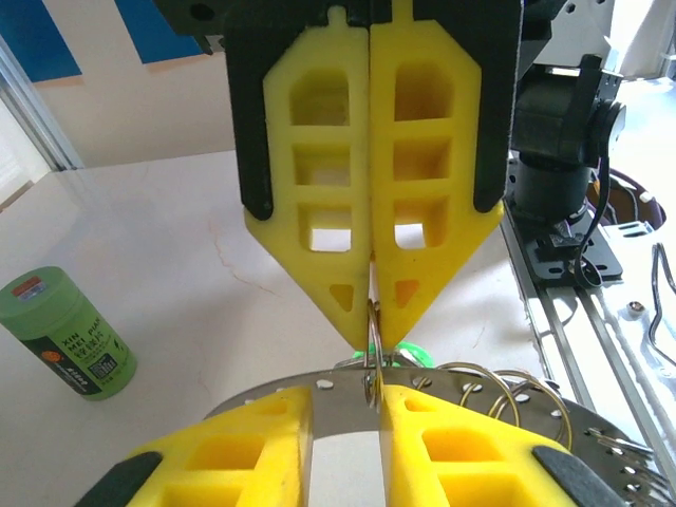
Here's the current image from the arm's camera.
Operator: How far does the surface at [170, 216] lie from the point of view of this shot? Give it in inches.
Robot: About 21.2 inches.
Operator: What distance is the upright green cylinder @ [69, 333] from the camera at? Give it in inches.
Robot: That's 11.5 inches.
Operator: Give the depth of the surface at [439, 206] relative to the camera. Give it in inches.
Robot: It's about 3.4 inches away.
Operator: Where along the depth axis is the surface at [625, 181], counting from the camera? Give it in inches.
Robot: Maybe 16.3 inches.
Operator: Give me the direct distance from the surface at [439, 206] to the upright green cylinder @ [69, 333]. Give it in inches.
Robot: Looks like 12.0 inches.
Operator: What depth does the camera see the surface at [45, 204] at? Give it in inches.
Robot: Roughly 24.8 inches from the viewpoint.
Operator: depth of the surface at [342, 437]
Give it in inches.
Robot: Roughly 11.0 inches from the viewpoint.
Operator: Depth-wise, which is further back, the surface at [392, 137] or the surface at [99, 164]?
Robot: The surface at [99, 164] is the farther one.
